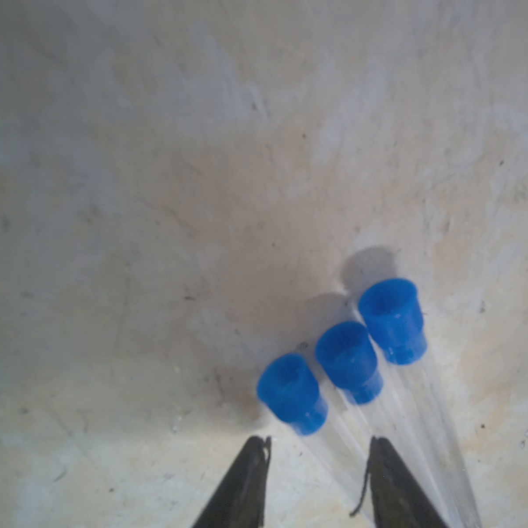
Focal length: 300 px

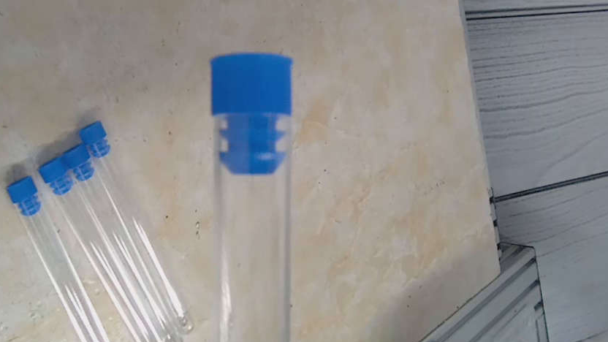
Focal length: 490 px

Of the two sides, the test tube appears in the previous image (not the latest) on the right.
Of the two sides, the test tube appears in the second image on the left.
